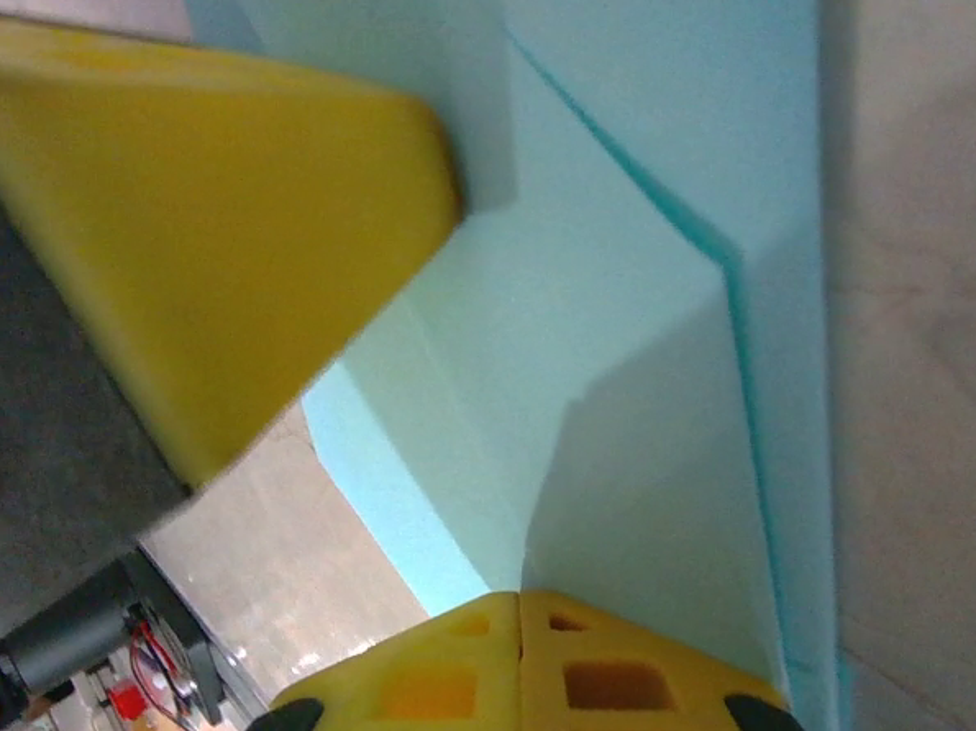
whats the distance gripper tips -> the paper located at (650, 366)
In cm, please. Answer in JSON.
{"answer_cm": 4.9}
